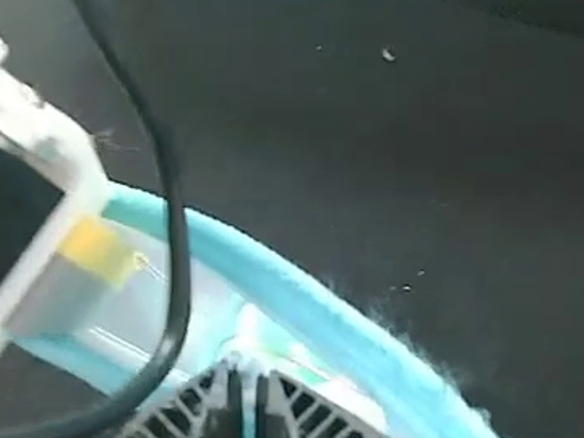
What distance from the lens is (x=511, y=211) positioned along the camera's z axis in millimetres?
358

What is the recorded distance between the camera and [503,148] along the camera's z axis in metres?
0.377

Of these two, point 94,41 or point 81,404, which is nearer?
point 81,404

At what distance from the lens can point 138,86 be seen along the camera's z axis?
431 millimetres

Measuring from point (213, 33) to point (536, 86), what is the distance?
0.187m

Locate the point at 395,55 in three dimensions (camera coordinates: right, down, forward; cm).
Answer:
(5.8, -9.1, 41.8)

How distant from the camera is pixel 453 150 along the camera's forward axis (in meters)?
0.380

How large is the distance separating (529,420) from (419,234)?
101 millimetres

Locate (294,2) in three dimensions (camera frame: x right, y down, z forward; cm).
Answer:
(0.1, -12.9, 45.1)

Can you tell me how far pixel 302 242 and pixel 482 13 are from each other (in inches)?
6.94

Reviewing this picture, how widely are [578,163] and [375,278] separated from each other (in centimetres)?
11.8

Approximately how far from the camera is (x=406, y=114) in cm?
39.6

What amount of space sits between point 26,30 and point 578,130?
330 mm

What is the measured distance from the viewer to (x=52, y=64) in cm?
44.9

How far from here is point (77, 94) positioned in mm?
433

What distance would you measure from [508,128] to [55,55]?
268 mm

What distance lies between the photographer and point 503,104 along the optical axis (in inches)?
15.44

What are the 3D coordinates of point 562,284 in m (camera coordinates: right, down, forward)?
(0.123, 0.030, 0.335)

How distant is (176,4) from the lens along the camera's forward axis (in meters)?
0.462
